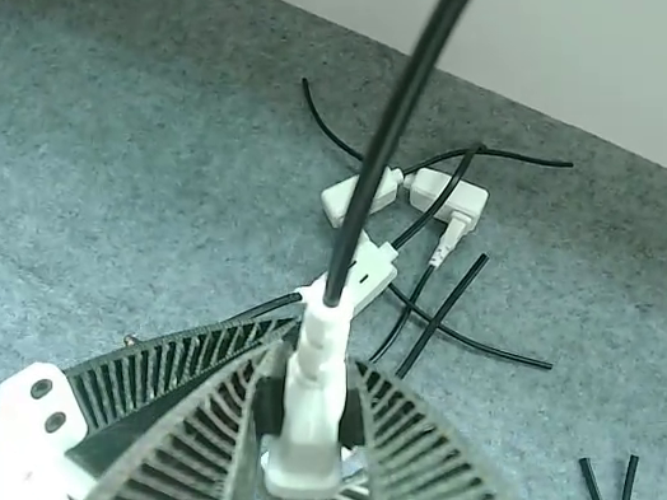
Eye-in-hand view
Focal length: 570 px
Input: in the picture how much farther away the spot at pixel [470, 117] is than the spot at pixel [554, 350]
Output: 78 mm
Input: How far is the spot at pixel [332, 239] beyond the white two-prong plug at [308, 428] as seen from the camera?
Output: 284 mm
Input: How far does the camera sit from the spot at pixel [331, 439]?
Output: 114 mm
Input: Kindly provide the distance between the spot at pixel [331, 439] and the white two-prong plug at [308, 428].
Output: 5 mm
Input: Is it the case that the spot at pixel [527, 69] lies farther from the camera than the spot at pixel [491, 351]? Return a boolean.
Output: true
